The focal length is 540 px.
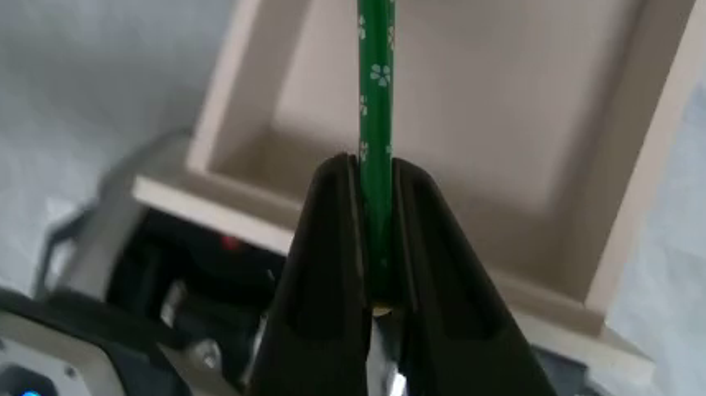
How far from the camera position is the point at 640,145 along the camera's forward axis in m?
0.424

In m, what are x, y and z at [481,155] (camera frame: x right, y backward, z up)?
(0.130, -0.558, 0.045)

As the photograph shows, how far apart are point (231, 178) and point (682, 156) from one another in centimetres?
72.1

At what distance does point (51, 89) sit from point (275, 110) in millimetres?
699

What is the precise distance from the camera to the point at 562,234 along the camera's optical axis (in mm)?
547

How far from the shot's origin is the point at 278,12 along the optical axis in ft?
1.580

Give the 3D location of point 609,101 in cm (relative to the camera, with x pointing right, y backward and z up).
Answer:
(25.1, -53.5, 9.6)

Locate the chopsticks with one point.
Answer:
(374,76)

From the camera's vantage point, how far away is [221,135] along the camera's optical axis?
46.2 cm

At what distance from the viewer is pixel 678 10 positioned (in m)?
0.437

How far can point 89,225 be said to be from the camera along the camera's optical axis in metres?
0.783

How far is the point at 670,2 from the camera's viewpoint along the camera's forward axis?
45.9 cm

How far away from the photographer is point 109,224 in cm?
78.0

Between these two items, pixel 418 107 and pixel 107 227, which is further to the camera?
pixel 107 227

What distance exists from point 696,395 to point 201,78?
0.958 metres

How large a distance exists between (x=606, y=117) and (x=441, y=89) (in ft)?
0.534

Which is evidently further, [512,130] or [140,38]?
[140,38]
